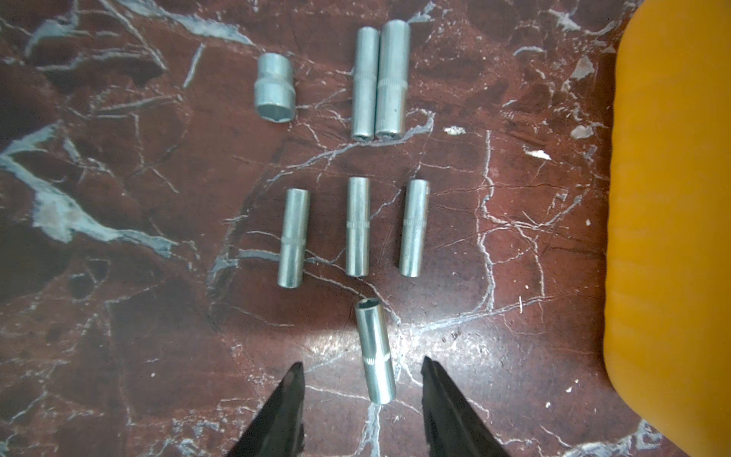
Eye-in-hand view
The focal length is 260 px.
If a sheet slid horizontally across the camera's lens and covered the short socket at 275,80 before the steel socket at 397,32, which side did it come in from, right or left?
left
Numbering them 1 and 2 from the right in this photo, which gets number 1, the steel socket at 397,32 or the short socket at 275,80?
the steel socket
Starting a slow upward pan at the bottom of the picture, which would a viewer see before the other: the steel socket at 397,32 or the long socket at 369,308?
the long socket
